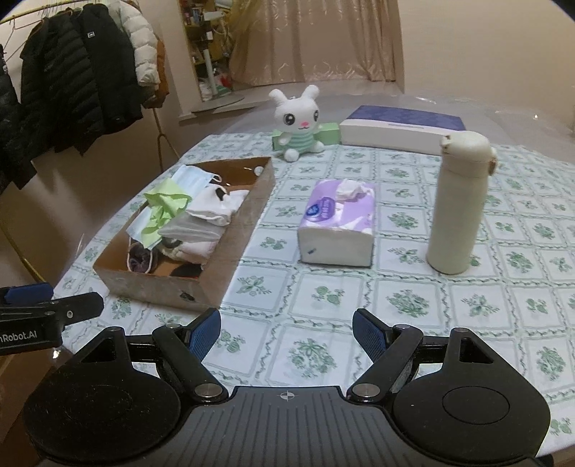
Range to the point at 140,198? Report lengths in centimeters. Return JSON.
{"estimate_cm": 61.5}
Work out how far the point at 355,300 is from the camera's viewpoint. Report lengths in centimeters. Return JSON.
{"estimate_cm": 31.4}
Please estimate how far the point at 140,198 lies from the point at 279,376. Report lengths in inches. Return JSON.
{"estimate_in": 22.7}
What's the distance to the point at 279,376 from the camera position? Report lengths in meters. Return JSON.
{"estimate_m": 0.256}
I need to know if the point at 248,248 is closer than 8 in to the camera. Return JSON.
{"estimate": false}
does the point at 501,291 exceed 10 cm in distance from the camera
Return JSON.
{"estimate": true}
